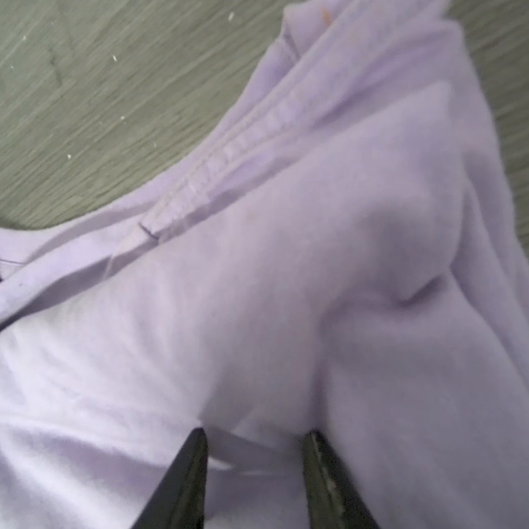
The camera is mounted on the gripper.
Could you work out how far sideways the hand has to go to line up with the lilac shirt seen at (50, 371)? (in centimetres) left by 7.4 centimetres
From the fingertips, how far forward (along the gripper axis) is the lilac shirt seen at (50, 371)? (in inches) 1.0 inches
